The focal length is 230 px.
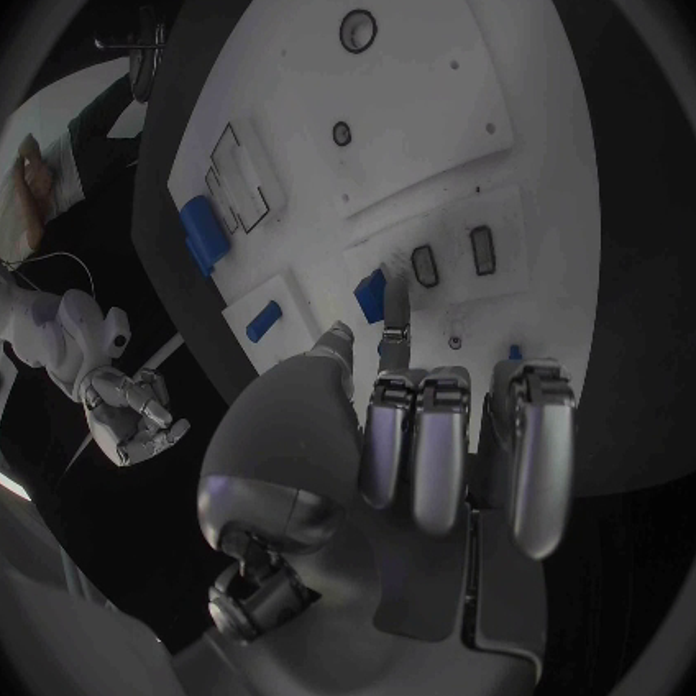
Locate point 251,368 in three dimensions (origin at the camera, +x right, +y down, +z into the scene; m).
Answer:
(-0.167, 0.028, 0.368)

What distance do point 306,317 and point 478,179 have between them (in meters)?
0.166

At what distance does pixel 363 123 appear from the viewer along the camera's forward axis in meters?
0.101

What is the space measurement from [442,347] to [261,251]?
0.588 ft

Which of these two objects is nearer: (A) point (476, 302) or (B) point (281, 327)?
(A) point (476, 302)

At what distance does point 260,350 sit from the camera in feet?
0.904

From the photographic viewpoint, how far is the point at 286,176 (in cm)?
14.9

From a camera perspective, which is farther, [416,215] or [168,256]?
[168,256]

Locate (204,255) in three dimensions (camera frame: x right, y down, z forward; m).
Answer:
(-0.149, -0.077, 0.197)

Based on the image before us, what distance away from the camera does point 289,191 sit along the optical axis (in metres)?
0.154

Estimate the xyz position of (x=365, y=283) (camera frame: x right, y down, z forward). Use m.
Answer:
(0.011, -0.033, 0.139)

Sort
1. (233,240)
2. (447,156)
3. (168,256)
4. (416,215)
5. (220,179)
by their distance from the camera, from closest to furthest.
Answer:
(447,156)
(416,215)
(220,179)
(233,240)
(168,256)

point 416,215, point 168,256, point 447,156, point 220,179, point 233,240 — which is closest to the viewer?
point 447,156

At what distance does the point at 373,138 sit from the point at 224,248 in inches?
7.08

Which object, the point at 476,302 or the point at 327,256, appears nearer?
the point at 476,302

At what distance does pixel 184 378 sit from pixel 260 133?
5.021 feet

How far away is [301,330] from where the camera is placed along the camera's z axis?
8.51 inches

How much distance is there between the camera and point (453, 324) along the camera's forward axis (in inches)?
5.94

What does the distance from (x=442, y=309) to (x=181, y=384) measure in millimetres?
1595

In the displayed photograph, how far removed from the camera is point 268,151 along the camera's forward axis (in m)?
0.142

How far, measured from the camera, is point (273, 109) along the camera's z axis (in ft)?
0.398

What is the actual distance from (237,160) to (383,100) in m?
0.114

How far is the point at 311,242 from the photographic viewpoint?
0.171 metres
